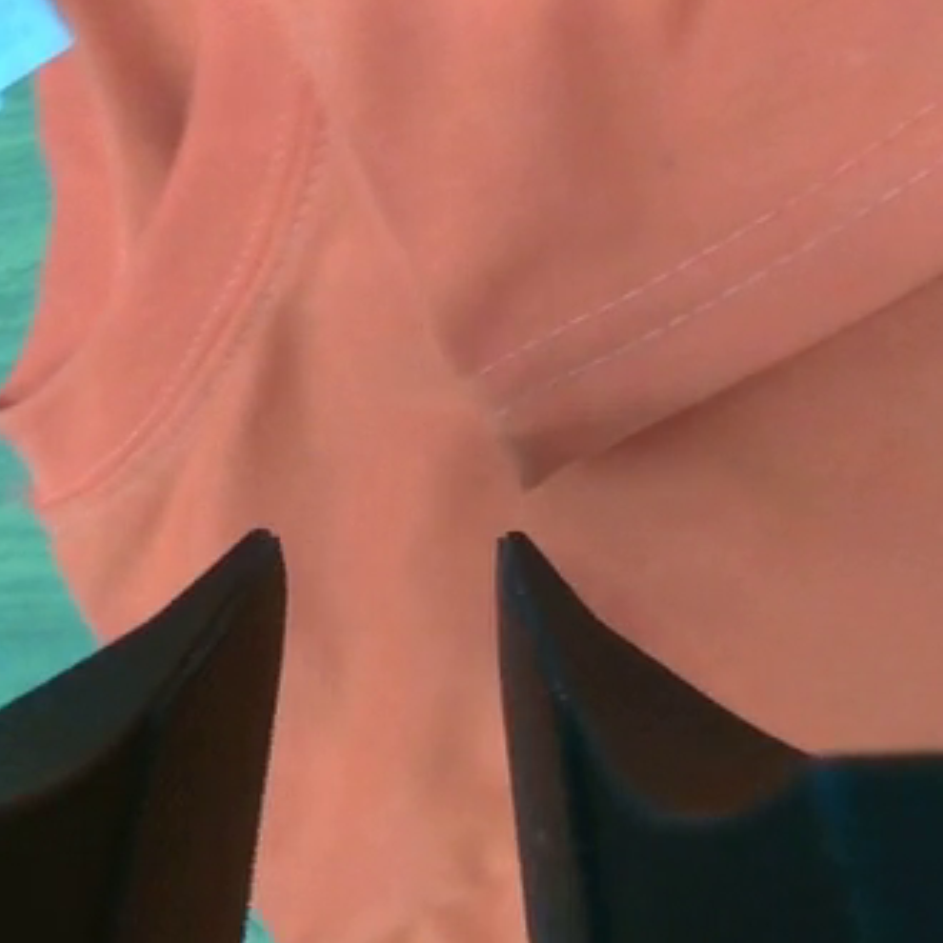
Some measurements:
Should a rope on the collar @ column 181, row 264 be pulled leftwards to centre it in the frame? no
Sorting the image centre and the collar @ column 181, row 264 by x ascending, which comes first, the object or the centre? the object
